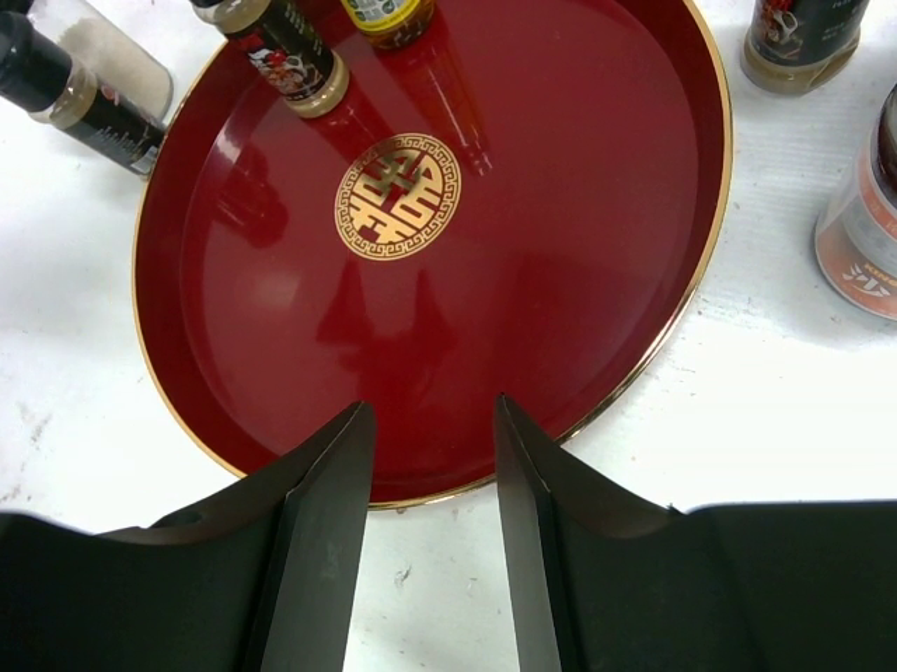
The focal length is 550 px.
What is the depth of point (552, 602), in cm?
6.2
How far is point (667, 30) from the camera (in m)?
0.24
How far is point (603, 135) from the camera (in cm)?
24.4
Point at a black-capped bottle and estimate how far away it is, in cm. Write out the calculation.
Position in the image: (63, 97)
Endpoints: (51, 123), (91, 71)
Size in the image = sqrt((91 - 51)^2 + (123 - 71)^2) = 66 px
Real size ≈ 3.4 cm
Distance from the camera = focal length * real size / size in the image = 550 * 3.4 / 66 = 28.3 cm
